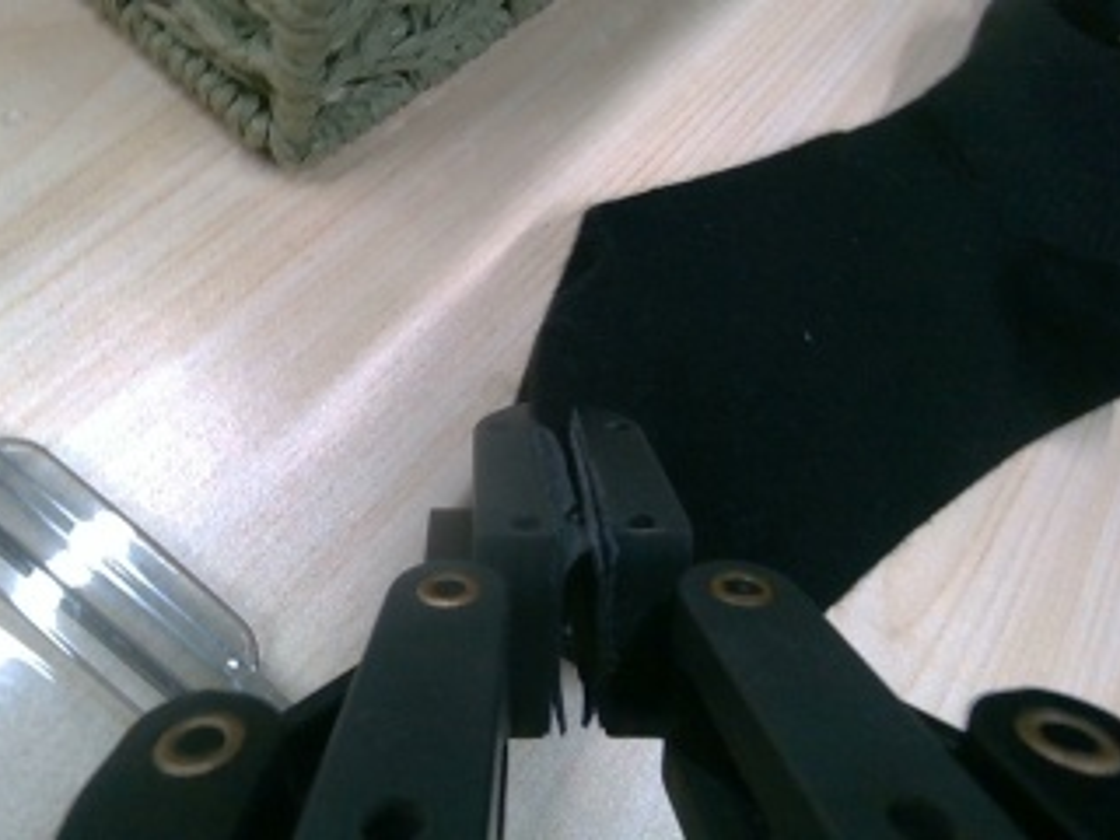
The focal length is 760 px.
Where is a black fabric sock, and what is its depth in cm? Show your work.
Position in the image: (852, 309)
Endpoints: (795, 152), (993, 465)
Size in the image = √((993 - 795)² + (465 - 152)²) = 370 px
Real size ≈ 7.9 cm
Distance from the camera = focal length · real size / size in the image = 760 · 7.9 / 370 = 16.2 cm
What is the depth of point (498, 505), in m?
0.078
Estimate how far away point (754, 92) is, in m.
0.172
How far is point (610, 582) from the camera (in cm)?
7.4
